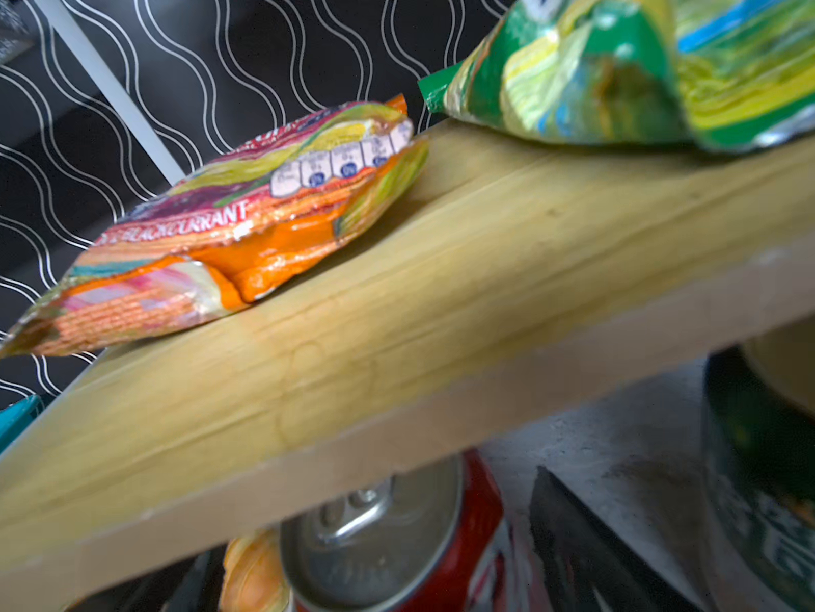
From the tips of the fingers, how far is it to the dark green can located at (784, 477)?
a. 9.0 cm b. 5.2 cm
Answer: a
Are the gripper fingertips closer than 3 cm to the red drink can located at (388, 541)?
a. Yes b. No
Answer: a
